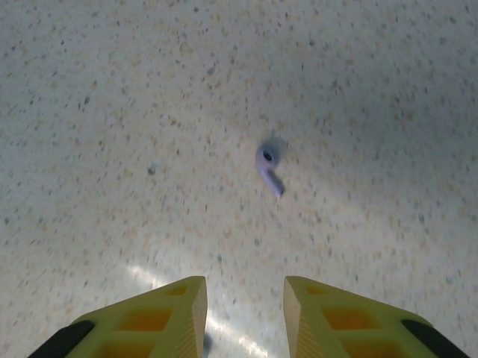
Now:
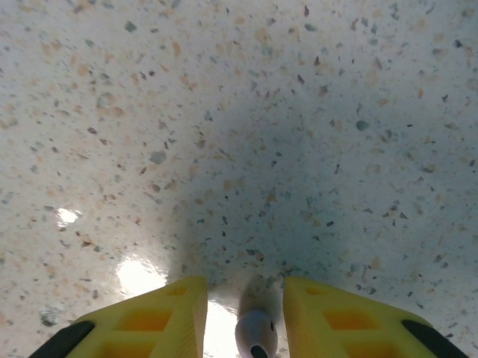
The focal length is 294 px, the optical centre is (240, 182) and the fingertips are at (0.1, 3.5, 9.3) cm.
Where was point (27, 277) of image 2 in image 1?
[141, 146]
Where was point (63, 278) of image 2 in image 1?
[160, 145]
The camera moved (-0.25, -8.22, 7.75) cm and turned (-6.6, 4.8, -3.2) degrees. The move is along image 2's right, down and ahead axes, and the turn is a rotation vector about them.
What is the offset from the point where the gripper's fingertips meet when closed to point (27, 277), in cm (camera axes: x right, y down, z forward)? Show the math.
In image 1: (141, 146)
Lens distortion: small
Without the rotation = (141, 146) rotated by (6.6, -4.8, 3.2) degrees = (113, 103)
Disparity in y = 103 - 277 = -174 px
Pixels from centre = 103 - 182 = -79 px
Depth = (focal length · move down - pixels from centre · move ahead) / disparity = (294 · (-8.22) - (-79) · 7.75) / (-174) = (-2416.68 - (-612.25)) / (-174) = -1804.43 / (-174) = 10.4 cm
Right of the camera ≈ -7.7 cm
Down from the camera ≈ 3.5 cm
From the fingertips = (right, down, depth) - fingertips = (-7.7, 3.5, 10.4) - (0.1, 3.5, 9.3) = (-7.8, 0.0, 1.1) cm
Between the fingers? no
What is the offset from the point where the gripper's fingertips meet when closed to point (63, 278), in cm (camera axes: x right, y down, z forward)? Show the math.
In image 1: (160, 145)
Lens distortion: small
Without the rotation = (160, 145) rotated by (6.6, -4.8, 3.2) degrees = (134, 103)
Disparity in y = 103 - 278 = -175 px
Pixels from centre = 103 - 182 = -79 px
Depth = (focal length · move down - pixels from centre · move ahead) / disparity = (294 · (-8.22) - (-79) · 7.75) / (-175) = (-2416.68 - (-612.25)) / (-175) = -1804.43 / (-175) = 10.3 cm
Right of the camera = (x - centre x) · depth / focal length = (63 - 240) · 10.3 / 294 = -6.2 cm
Down from the camera = (y - centre y) · depth / focal length = (278 - 182) · 10.3 / 294 = 3.4 cm
From the fingertips = (right, down, depth) - fingertips = (-6.2, 3.4, 10.3) - (0.1, 3.5, 9.3) = (-6.3, -0.1, 1.0) cm
Between the fingers? no
